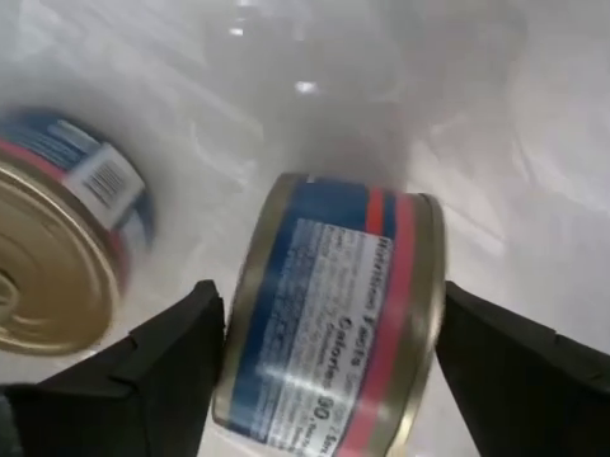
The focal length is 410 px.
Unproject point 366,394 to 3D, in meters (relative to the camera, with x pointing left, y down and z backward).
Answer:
(-0.013, 0.036, -0.090)

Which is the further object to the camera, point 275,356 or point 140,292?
point 140,292

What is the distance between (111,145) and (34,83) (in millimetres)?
32

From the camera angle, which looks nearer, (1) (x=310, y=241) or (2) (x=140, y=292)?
(1) (x=310, y=241)

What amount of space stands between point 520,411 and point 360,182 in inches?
3.89

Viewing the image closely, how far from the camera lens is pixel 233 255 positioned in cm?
17.8

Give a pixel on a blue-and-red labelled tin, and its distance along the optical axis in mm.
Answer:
(336, 316), 91 mm

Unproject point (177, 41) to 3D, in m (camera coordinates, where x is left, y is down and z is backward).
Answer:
(0.041, -0.060, -0.131)

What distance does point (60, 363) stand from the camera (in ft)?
0.748

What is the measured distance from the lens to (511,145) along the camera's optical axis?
145mm

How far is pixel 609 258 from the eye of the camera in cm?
16.8

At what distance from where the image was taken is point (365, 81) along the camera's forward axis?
135mm

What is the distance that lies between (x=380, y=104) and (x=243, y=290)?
0.081m

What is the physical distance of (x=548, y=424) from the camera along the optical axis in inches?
2.55

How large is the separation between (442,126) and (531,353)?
0.305 feet

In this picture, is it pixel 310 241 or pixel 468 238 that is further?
pixel 468 238

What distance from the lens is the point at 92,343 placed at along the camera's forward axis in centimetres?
14.7

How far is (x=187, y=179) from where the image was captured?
158 millimetres
